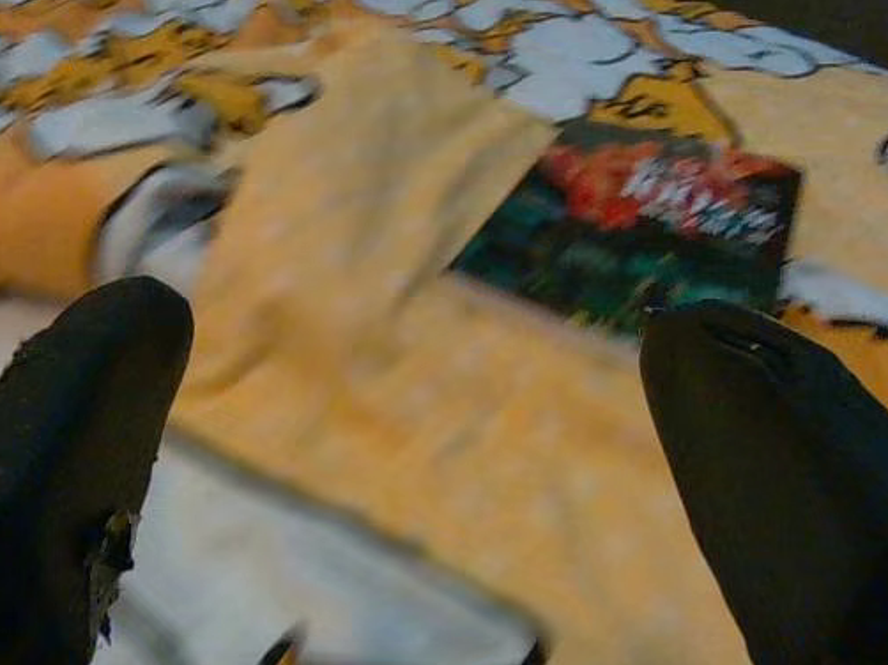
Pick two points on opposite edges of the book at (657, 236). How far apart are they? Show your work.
True size ≈ 13.7 cm
Edges: (503, 202), (783, 264)
Size in pixels = √((783 - 503)² + (264 - 202)²) = 287 px
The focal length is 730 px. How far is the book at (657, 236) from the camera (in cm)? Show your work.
Distance = focal length · true size / size in pixels = 730 · 13.7 / 287 = 34.8 cm
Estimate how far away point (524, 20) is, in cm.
70.1
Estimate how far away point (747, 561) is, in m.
0.078
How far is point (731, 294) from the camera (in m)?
0.328
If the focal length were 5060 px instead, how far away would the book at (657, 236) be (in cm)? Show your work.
Distance = focal length · true size / size in pixels = 5060 · 13.7 / 287 = 241.5 cm
